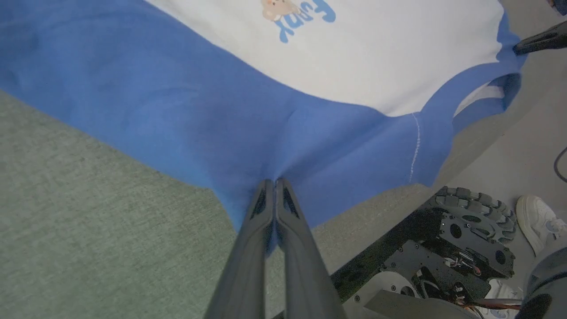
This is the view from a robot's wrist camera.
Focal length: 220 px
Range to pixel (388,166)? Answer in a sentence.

The range from the camera to pixel (388,166) is 16.2 centimetres.

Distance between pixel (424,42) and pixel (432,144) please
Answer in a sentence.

The actual distance between pixel (424,42) and pixel (432,144) is close to 9.0 centimetres.

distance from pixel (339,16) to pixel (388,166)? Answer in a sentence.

Going straight from pixel (339,16) to pixel (388,166) covers 12.0 centimetres.

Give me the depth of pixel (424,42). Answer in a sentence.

The z-distance from the camera to pixel (424,42) is 18.2 centimetres.

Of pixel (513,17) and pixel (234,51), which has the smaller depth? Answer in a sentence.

Between pixel (513,17) and pixel (234,51), the one more in the foreground is pixel (234,51).

